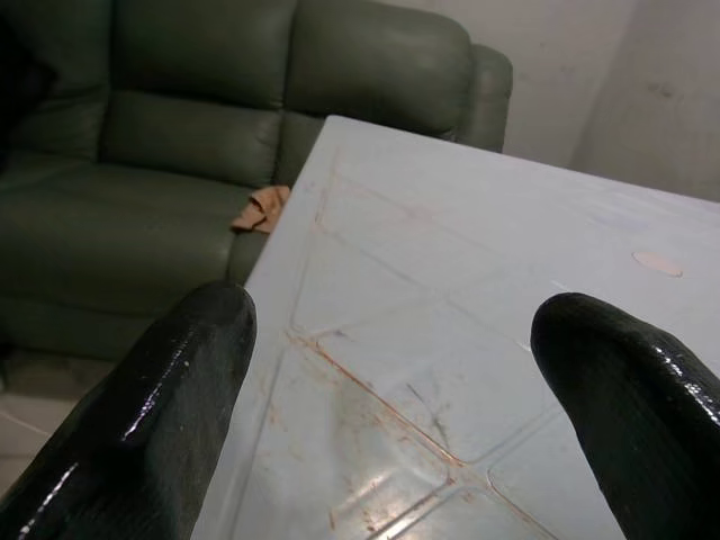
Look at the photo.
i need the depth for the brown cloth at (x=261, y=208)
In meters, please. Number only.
1.039

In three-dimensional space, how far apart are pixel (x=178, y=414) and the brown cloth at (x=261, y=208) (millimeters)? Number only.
1008

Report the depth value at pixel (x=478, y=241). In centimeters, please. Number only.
45.0

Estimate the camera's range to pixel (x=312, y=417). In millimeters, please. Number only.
212

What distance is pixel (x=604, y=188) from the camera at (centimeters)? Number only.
77.0

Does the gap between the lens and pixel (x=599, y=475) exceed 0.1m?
No

